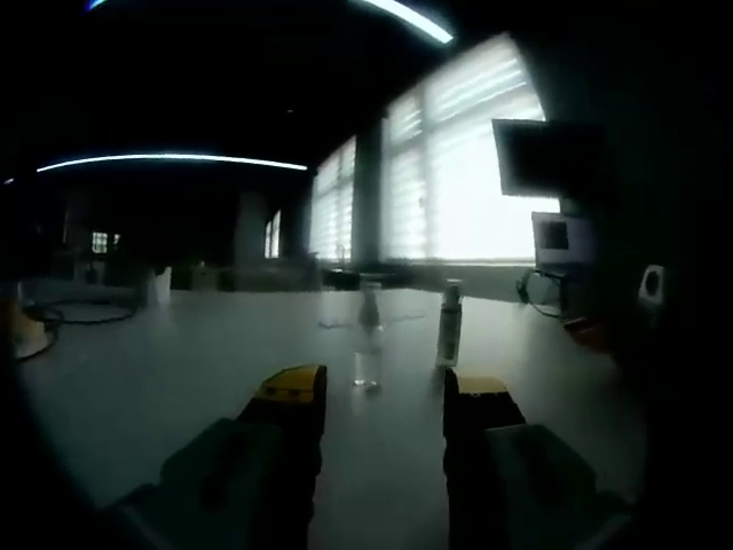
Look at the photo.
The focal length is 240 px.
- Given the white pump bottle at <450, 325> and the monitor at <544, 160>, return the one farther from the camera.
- The monitor.
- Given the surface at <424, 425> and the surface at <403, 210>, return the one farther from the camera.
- The surface at <403, 210>.
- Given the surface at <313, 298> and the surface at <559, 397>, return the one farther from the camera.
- The surface at <313, 298>.
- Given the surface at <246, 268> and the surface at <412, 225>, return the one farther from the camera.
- The surface at <412, 225>.
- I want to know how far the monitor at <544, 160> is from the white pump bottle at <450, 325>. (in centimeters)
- 92.2 centimetres.
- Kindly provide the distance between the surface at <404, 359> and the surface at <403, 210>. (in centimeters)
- 200.5 centimetres.
